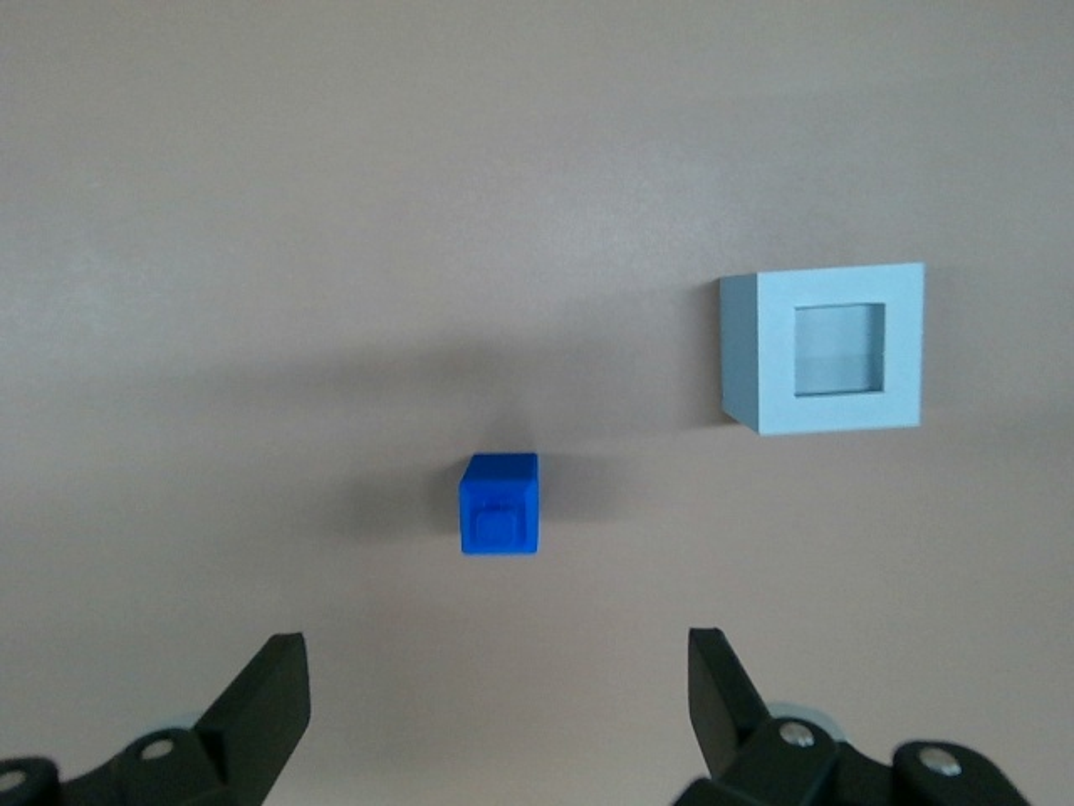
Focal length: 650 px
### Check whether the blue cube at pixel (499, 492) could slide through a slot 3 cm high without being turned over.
nope

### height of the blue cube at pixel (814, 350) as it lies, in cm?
8.1

